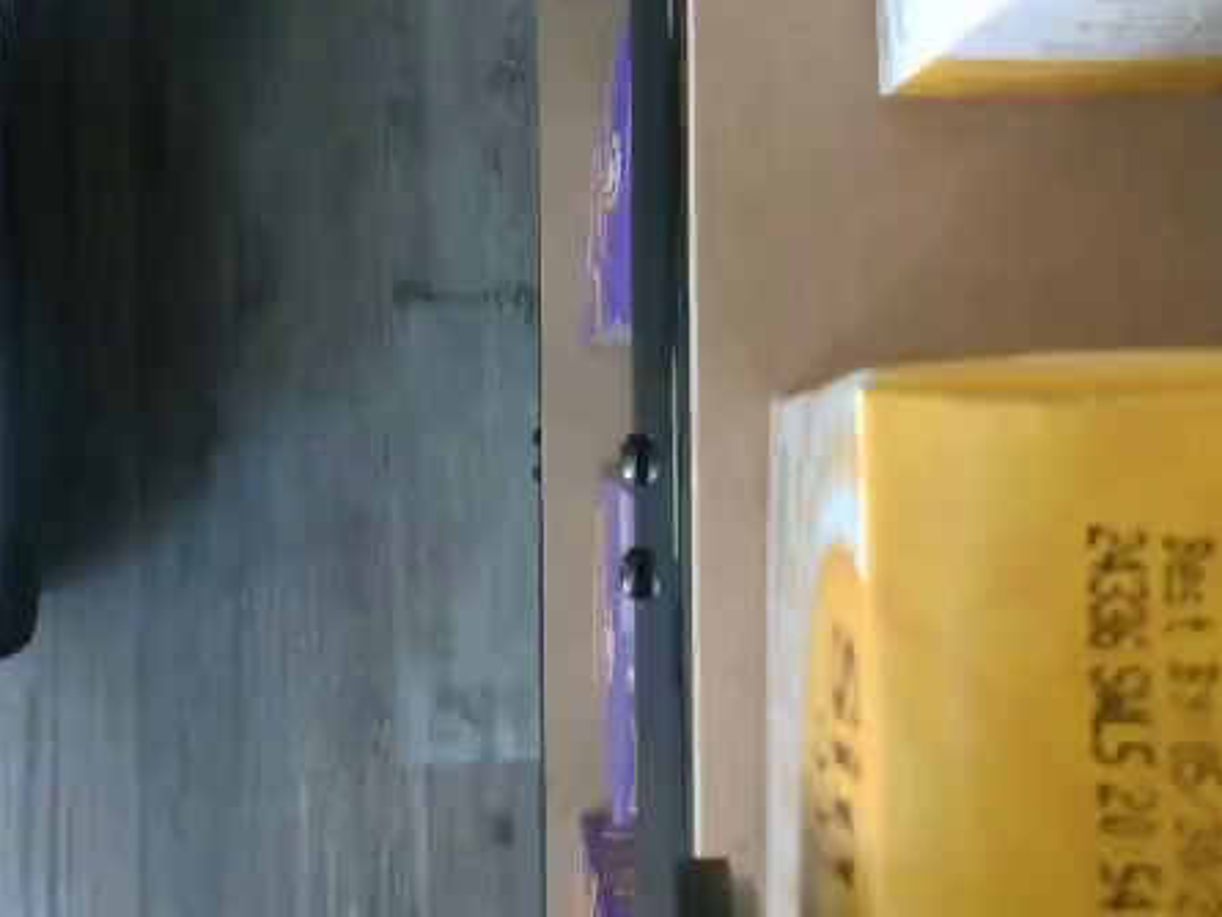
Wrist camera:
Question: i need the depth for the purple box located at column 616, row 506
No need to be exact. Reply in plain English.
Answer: Close to 29 inches.

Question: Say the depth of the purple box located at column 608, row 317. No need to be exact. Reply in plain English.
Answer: I'd say 30 inches.

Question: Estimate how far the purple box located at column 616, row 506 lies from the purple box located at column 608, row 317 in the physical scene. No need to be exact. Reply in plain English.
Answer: roughly 3 inches

